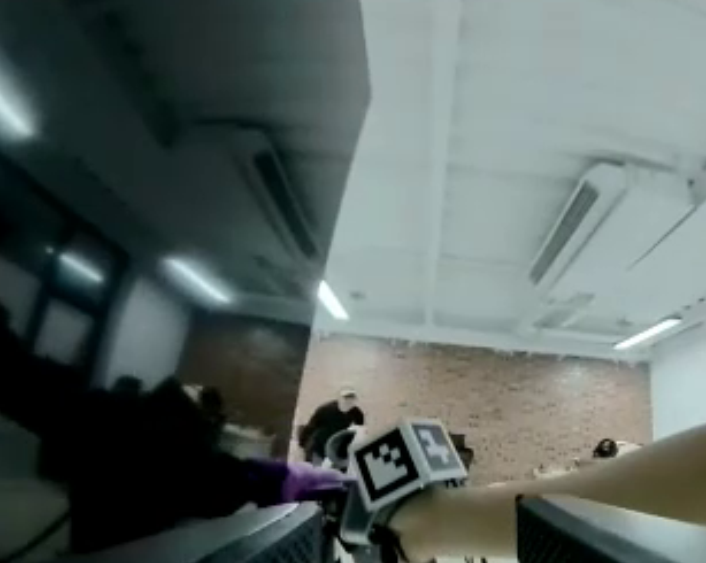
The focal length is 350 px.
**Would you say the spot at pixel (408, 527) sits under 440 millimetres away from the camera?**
yes

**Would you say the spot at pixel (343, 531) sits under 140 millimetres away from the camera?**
no

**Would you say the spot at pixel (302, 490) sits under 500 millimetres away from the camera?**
yes

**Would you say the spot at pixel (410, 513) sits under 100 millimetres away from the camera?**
no

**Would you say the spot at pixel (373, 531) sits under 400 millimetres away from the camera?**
yes

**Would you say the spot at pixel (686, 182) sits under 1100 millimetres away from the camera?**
no

